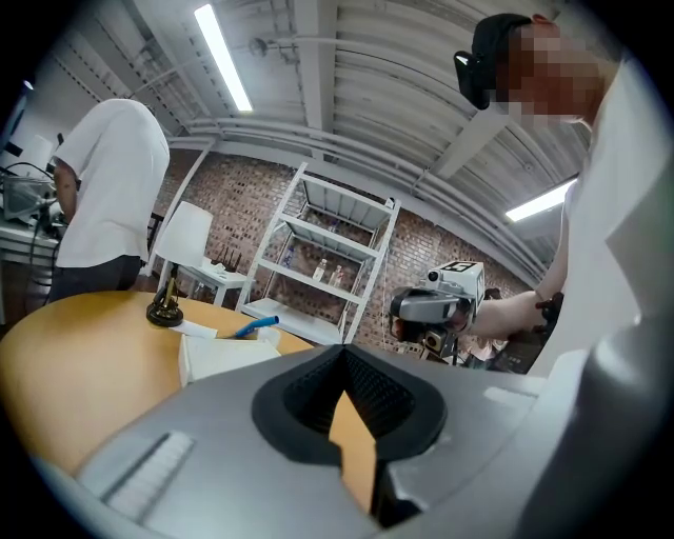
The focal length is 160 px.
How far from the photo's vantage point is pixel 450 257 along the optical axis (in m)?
2.222

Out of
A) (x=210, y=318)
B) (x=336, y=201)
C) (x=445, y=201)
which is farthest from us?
(x=445, y=201)

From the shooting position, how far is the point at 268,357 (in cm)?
38.2

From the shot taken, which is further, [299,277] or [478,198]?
[478,198]

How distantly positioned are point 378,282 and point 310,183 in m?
1.470

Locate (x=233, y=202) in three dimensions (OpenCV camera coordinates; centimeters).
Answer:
(-160.1, -99.5, 206.5)

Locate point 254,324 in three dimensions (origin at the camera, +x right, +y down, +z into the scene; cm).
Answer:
(-31.2, 21.2, 53.1)

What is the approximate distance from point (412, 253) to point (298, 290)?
1.654 m

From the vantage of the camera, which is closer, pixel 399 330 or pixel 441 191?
pixel 399 330

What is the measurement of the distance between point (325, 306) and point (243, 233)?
1553mm

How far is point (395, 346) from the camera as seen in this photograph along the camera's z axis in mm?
2035

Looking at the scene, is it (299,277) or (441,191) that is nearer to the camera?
(299,277)

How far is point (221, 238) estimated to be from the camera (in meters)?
2.005

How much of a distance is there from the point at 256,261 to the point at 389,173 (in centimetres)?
197.9

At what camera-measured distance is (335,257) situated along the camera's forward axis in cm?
201.2

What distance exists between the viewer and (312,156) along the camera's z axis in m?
2.210

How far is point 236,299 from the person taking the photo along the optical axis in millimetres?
1844

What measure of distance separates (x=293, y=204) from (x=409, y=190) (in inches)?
69.21

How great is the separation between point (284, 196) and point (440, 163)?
1867 mm

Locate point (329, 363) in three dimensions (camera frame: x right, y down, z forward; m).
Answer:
(-0.006, 0.058, 0.087)

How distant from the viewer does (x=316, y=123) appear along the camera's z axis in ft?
4.953

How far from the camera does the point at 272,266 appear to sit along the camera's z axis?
127.4 centimetres

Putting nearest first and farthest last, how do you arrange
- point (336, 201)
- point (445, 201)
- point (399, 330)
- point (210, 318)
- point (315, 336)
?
point (399, 330) → point (210, 318) → point (315, 336) → point (336, 201) → point (445, 201)
